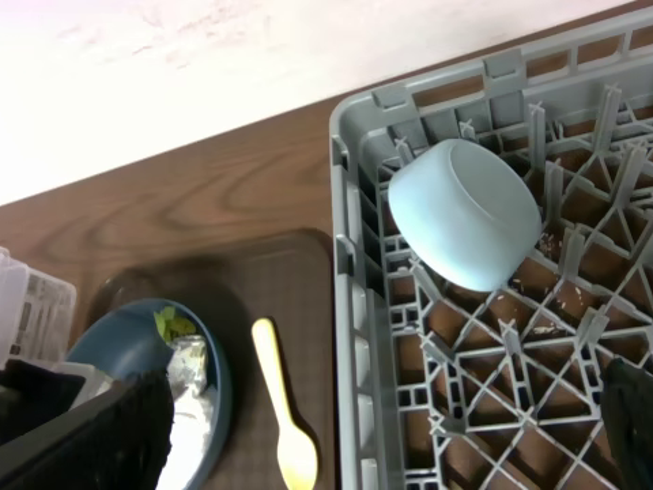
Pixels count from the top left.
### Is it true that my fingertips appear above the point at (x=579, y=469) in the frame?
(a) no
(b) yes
(b)

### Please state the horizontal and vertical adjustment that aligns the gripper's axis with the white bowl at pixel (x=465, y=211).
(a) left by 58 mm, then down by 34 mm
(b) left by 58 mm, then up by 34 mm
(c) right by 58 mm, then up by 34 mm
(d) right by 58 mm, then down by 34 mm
(d)

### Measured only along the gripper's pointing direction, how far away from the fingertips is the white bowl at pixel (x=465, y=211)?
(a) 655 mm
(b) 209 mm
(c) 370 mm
(b)

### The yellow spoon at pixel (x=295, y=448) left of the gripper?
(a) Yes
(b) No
(a)

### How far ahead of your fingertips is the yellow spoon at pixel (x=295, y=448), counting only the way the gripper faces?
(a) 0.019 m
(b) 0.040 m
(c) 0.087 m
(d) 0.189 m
(d)

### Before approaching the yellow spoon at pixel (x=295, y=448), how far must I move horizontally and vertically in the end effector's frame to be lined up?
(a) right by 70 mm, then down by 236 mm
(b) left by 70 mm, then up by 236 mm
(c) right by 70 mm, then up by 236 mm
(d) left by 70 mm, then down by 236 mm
(d)

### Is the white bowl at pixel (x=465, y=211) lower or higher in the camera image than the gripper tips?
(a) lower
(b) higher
(b)

